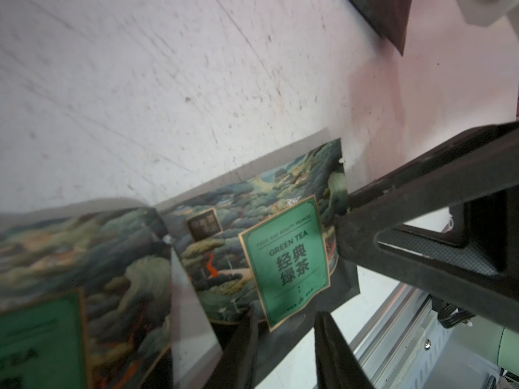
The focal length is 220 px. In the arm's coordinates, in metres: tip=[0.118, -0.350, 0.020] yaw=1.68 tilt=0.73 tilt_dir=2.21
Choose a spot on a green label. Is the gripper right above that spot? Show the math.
Green label: pixel (286, 271)
Spot straight below the gripper: (275, 314)
Error right in the image: about 0.005 m
Error up in the image: about 0.018 m
Image right, in the arm's axes = (cos(yaw), sin(yaw)) = (cos(1.68), sin(1.68)) = (-0.109, 0.994)
Image up, in the arm's axes = (-sin(yaw), cos(yaw)) = (-0.994, -0.109)
Move = error right * image right + error up * image up = 0.005 * (-0.109, 0.994) + 0.018 * (-0.994, -0.109) = (-0.018, 0.003) m
New position = tip + move = (0.118, -0.350) + (-0.018, 0.003) = (0.100, -0.347) m
Length of the move = sqrt((-0.018)^2 + 0.003^2) = 0.018 m
Lined up (within 0.02 m)? 0.018 < 0.02, so yes
